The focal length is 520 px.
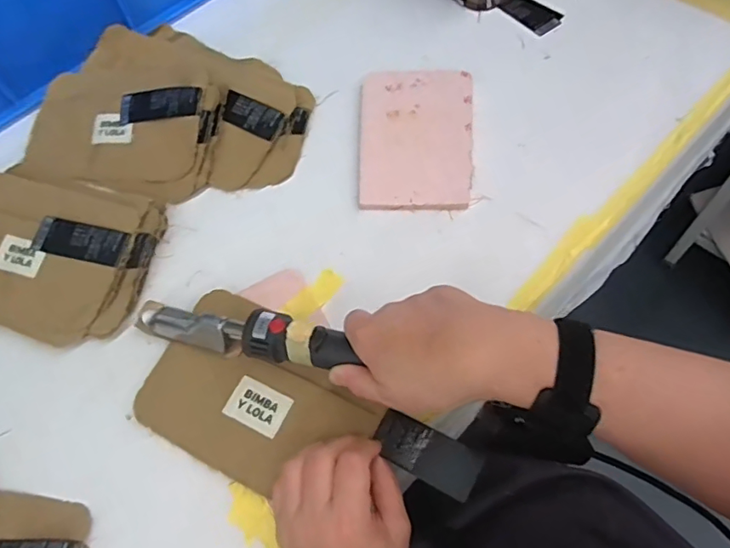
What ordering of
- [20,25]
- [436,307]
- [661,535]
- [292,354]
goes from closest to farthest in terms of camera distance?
[436,307], [292,354], [661,535], [20,25]

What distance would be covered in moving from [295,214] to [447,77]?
228 millimetres

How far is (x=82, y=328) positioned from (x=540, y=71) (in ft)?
1.720

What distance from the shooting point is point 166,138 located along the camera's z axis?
549mm

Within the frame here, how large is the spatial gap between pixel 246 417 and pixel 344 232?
0.191 m

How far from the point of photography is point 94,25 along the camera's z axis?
621 millimetres

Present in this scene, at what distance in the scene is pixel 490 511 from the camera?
0.465 meters

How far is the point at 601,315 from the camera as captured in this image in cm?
139.0

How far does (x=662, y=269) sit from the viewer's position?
4.157 ft

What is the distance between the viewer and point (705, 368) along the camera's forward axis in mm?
285

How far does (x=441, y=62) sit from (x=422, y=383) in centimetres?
40.8

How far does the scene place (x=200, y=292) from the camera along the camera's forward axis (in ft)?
1.591

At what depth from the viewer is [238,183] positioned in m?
0.532

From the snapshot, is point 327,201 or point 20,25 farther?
point 20,25

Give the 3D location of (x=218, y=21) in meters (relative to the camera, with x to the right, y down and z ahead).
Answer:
(-0.180, -0.310, 0.675)

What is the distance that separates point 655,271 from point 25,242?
1.300 meters

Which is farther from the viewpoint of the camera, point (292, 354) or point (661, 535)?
point (661, 535)

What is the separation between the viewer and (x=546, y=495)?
476 mm

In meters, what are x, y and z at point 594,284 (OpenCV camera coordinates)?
(0.260, 0.013, 0.582)

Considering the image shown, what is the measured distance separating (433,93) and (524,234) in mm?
195

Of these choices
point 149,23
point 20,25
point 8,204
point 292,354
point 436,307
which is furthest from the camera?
point 149,23

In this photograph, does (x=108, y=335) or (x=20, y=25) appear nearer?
(x=108, y=335)

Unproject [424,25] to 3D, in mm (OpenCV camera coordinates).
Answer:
(69, -285, 619)
